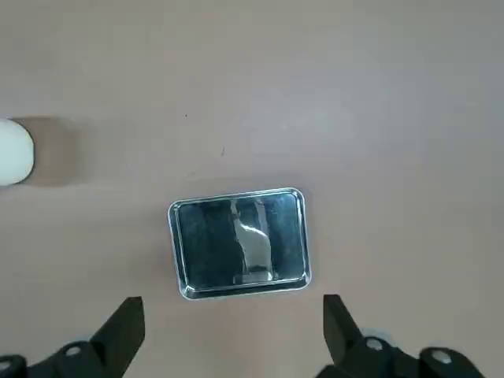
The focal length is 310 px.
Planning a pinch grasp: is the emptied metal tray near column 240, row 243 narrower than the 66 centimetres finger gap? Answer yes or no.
yes
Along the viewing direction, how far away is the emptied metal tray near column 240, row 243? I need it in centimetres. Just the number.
60.6
